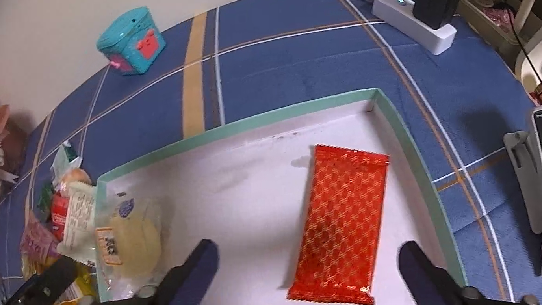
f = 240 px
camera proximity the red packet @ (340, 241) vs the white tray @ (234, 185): the red packet
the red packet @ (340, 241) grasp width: 5 cm
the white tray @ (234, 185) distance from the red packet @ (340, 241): 10 cm
